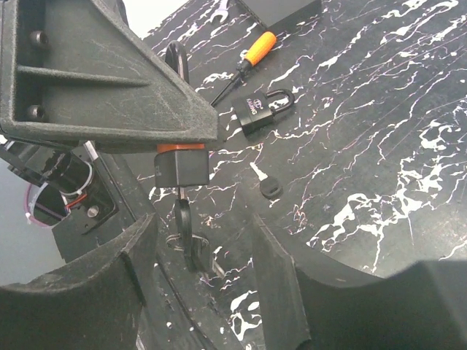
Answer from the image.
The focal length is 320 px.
(1) How far are the pincers' tips from the key at (271, 189), in inches? Number only.
Solution: 10.7
(2) is the dark padlock at (254, 112) left of the jaws
Reply YES or NO.
Solution: NO
(3) From the jaws, how far left or right is the screwdriver, in inches?
Solution: right by 4.0
(4) How far away along the pointing direction is the dark padlock at (254, 112) from the gripper fingertips, in inches? Number only.
Solution: 10.9
(5) how far ahead of the gripper tips is the screwdriver along its axis
(in inches) Number only.
Solution: 16.1
